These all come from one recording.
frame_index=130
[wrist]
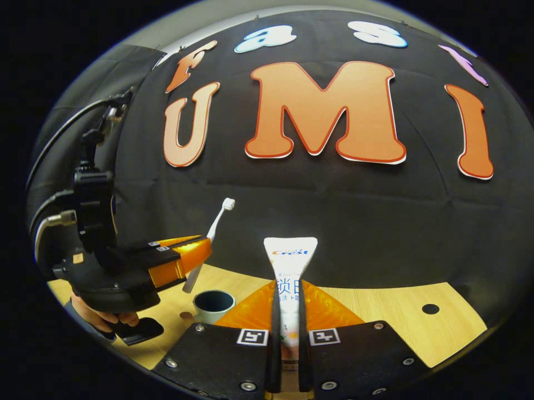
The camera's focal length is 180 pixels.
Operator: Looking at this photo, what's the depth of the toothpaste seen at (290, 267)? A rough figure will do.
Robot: About 148 millimetres from the camera.
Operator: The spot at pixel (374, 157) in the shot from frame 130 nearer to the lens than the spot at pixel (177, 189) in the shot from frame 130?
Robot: yep
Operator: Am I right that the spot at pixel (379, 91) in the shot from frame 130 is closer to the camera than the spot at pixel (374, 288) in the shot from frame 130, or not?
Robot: yep
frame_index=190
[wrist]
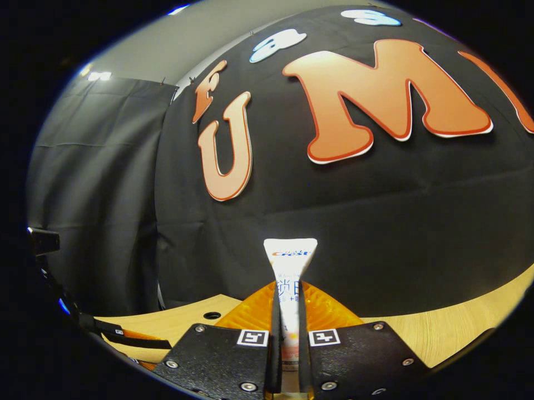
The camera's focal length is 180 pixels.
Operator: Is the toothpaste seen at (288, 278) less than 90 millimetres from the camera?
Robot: nope
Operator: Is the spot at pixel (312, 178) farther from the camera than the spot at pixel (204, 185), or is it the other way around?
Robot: The spot at pixel (204, 185) is further away.
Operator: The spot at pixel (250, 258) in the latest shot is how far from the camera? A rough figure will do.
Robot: About 435 millimetres from the camera.
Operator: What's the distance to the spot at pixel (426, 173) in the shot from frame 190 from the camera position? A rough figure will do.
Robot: That's 175 millimetres.
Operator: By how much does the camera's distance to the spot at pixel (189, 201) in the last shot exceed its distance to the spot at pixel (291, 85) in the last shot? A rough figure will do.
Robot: 317 millimetres more distance.
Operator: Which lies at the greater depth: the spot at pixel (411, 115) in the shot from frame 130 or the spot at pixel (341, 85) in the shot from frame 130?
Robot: The spot at pixel (341, 85) in the shot from frame 130 is more distant.
